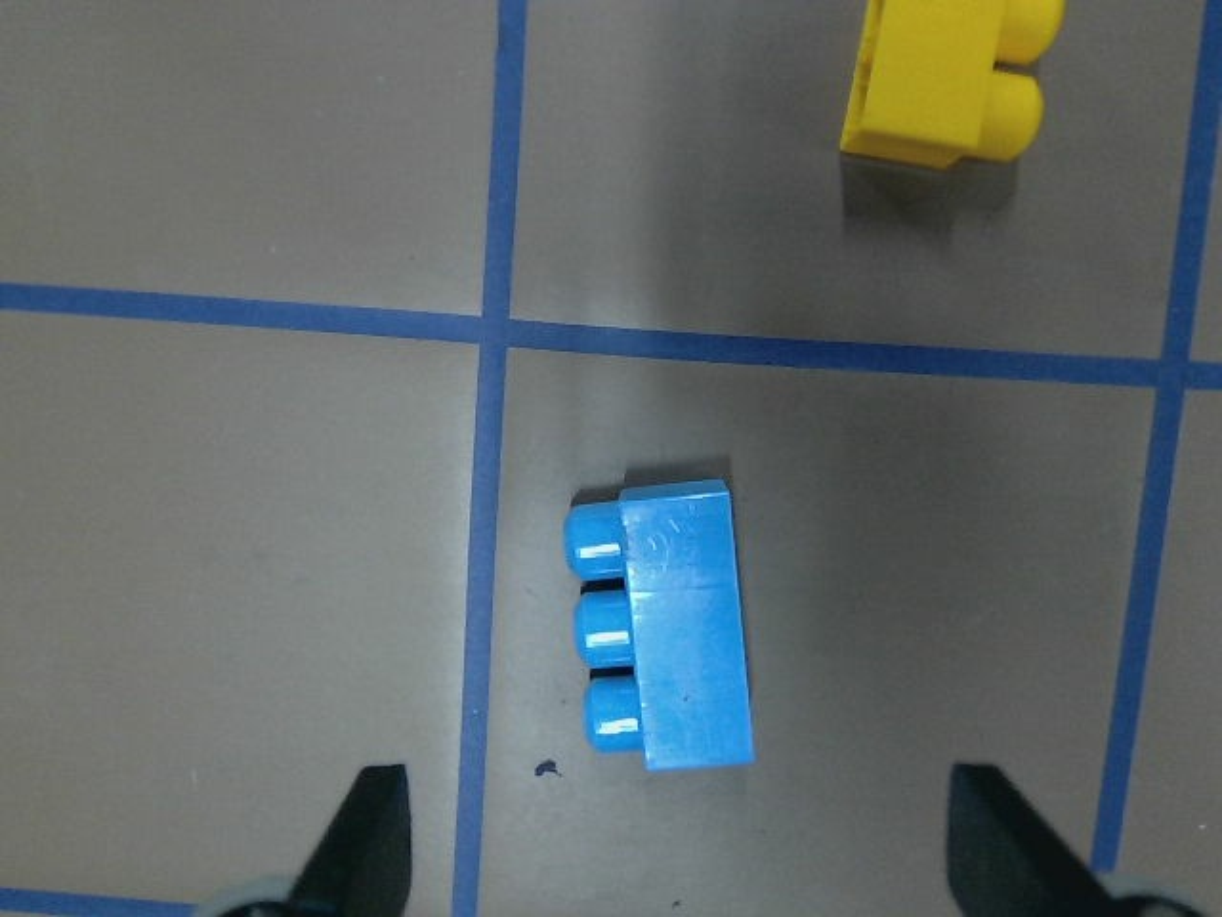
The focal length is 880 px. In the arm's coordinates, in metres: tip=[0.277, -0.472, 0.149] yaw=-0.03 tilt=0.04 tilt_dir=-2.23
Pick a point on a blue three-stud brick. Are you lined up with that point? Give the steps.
Blue three-stud brick: pixel (688, 619)
Where the gripper would land: (663, 577)
Gap right in the picture ≈ 0.008 m
Gap up in the picture ≈ -0.015 m
Picture right, in the arm's axes = (cos(yaw), sin(yaw)) = (cos(-0.03), sin(-0.03)) = (1.000, -0.030)
Picture up, in the arm's axes = (-sin(yaw), cos(yaw)) = (0.030, 1.000)
Move = gap right × picture right + gap up × picture up = 0.008 × (1.000, -0.030) + (-0.015) × (0.030, 1.000) = (0.008, -0.015) m
Target = tip + move = (0.277, -0.472) + (0.008, -0.015) = (0.285, -0.487) m
Distance to move = √(0.008² + (-0.015)²) = 0.017 m
Lined up (within 0.02 m)? 0.017 < 0.02, so yes
